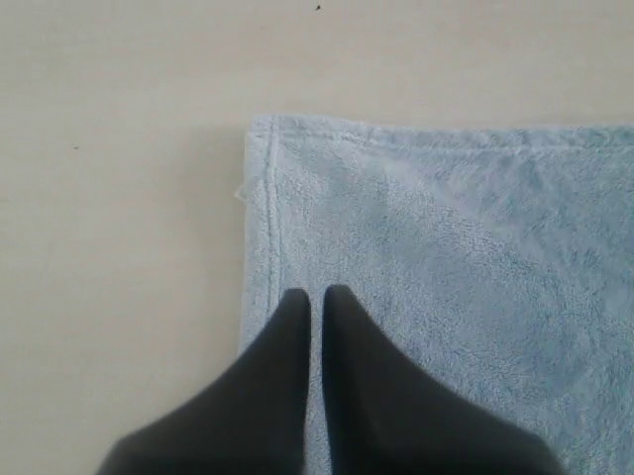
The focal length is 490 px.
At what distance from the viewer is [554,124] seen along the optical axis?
32.4 centimetres

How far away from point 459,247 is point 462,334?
5.0 centimetres

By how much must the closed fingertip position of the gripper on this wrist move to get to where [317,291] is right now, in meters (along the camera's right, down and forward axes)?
(0.000, 0.014, 0.172)

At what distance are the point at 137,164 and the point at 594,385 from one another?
0.320 m

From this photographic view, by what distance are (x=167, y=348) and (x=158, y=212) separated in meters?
0.094

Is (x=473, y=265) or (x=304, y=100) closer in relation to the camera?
(x=473, y=265)

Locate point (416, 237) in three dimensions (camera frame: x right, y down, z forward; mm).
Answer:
(61, 14, 292)

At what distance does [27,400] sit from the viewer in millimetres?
303

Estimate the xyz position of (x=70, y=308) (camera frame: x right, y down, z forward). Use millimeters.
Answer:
(-160, 61, 322)

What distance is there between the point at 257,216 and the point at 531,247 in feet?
0.546

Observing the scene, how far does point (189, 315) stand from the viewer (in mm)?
309

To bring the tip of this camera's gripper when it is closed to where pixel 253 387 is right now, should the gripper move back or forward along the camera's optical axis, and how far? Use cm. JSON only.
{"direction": "back", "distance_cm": 4.8}

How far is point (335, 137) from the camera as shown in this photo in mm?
321

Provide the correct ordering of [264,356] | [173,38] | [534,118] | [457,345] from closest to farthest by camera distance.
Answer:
[264,356]
[457,345]
[534,118]
[173,38]

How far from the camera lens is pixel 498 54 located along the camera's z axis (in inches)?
13.81

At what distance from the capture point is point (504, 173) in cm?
30.4

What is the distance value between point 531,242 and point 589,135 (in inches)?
3.27

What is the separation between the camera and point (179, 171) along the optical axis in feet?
1.150

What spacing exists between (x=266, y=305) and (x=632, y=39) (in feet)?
1.014

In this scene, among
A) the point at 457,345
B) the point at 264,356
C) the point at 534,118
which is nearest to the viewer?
the point at 264,356

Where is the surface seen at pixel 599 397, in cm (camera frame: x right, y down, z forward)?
(14.8, 9.5, 25.6)

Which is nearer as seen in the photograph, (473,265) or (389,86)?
(473,265)

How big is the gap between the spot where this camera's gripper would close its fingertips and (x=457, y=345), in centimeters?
17.6

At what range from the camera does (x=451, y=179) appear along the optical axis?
1.009 feet

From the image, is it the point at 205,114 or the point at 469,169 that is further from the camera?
the point at 205,114

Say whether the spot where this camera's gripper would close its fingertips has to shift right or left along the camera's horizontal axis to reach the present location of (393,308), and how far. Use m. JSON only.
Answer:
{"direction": "right", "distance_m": 0.044}

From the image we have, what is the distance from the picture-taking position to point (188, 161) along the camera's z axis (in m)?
0.353
